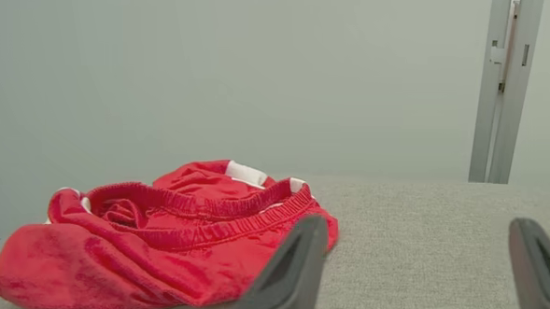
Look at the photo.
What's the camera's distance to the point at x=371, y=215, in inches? 16.8
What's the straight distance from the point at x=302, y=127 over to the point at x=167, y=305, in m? 0.572
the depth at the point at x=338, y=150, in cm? 85.5
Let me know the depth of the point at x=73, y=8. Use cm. 87.8
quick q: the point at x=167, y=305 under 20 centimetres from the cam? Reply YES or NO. NO
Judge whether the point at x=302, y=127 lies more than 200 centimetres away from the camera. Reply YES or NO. NO
